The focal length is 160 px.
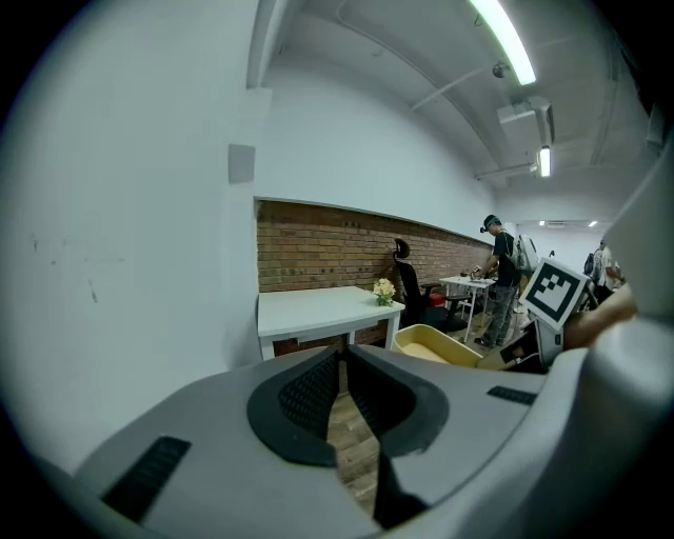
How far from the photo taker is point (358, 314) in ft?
2.64

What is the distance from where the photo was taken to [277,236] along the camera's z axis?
1.15m

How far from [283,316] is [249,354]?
54.0 cm

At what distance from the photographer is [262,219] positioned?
1.09m

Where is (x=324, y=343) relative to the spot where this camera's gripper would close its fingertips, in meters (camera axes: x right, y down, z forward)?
(-0.134, 0.644, 1.260)

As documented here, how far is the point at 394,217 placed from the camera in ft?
4.97

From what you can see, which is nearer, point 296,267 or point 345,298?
point 345,298

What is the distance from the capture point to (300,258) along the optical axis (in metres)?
1.24

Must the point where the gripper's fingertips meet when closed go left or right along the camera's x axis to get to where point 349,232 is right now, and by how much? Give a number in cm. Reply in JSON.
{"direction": "right", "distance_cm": 8.6}

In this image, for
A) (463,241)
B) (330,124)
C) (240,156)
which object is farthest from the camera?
(463,241)

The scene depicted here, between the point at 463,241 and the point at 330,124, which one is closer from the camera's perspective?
the point at 330,124

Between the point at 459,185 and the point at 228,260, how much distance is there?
320.5cm

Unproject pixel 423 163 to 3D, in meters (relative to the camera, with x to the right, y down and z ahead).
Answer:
(1.055, -1.293, 1.628)

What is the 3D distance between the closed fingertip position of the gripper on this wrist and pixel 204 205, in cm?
70.6

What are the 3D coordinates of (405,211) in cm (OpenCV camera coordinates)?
(69.5, -58.7, 152.2)

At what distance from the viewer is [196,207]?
40.9 cm

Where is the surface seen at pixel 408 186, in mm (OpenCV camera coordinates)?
(740, -866, 1514)

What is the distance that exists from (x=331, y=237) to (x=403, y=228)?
0.91m

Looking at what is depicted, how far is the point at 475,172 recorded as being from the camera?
8.008ft

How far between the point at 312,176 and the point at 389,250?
3.415 ft

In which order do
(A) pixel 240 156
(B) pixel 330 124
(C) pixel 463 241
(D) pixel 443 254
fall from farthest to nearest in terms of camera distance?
(C) pixel 463 241, (D) pixel 443 254, (B) pixel 330 124, (A) pixel 240 156

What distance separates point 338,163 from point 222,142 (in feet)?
2.83

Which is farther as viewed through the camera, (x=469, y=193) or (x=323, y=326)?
(x=469, y=193)

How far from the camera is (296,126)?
969 millimetres

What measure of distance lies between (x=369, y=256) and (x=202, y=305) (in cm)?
134.4

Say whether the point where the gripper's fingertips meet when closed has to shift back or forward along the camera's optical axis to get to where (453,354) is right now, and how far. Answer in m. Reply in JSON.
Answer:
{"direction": "forward", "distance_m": 0.112}

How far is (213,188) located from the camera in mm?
550
